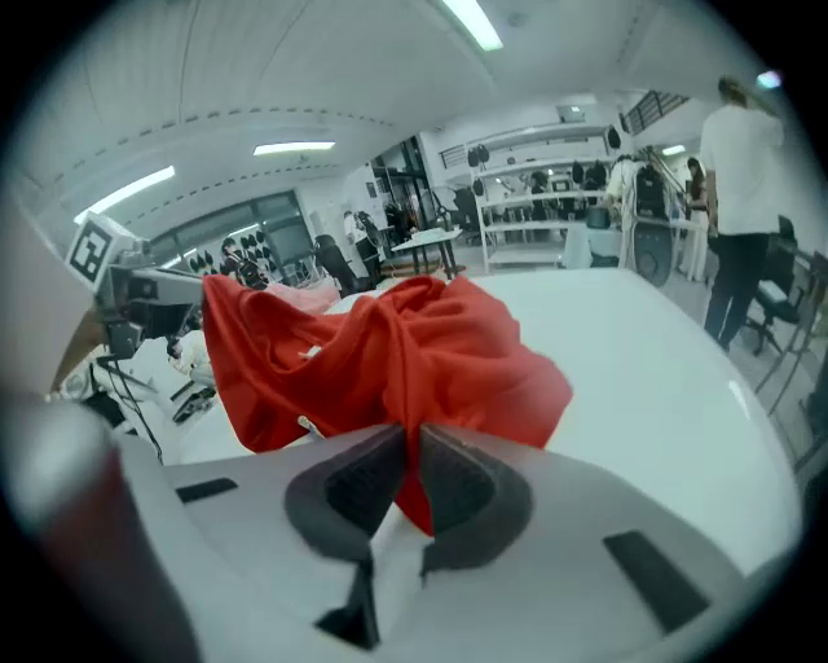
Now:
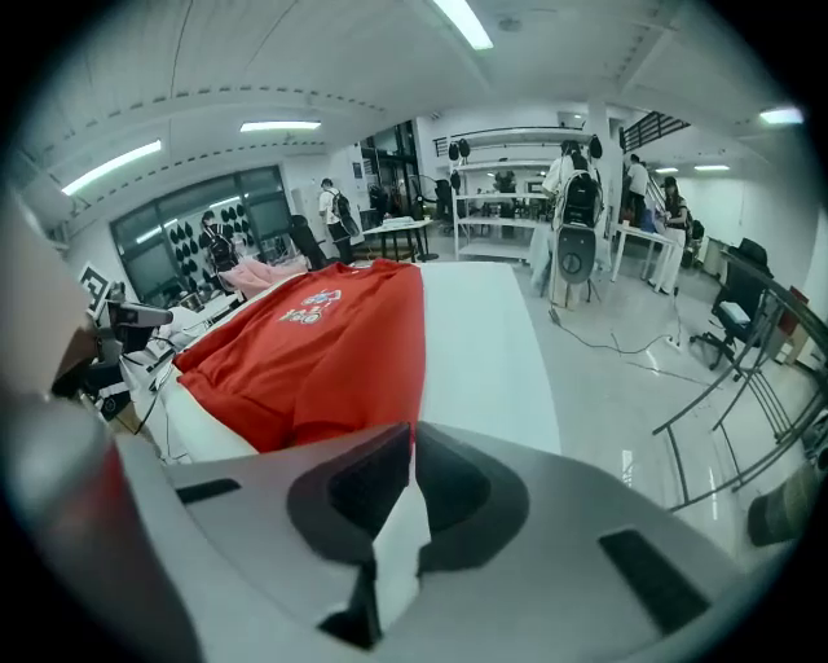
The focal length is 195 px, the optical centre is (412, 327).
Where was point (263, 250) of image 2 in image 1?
[285, 275]
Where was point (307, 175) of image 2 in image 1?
[323, 198]
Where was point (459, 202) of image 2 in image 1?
[483, 210]
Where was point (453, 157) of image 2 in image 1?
[473, 164]
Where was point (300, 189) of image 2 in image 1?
[318, 212]
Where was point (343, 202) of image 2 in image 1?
[368, 218]
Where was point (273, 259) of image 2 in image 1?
[296, 284]
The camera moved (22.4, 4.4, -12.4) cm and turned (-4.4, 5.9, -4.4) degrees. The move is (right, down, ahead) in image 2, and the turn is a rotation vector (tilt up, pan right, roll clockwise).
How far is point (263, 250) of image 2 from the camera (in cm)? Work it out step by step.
Match in image 1: (285, 275)
Lens distortion: too large to triangulate
Depth ≈ 348.1 cm
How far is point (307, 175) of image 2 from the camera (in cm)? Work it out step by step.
Match in image 1: (323, 198)
Lens distortion: too large to triangulate
Depth ≈ 343.1 cm
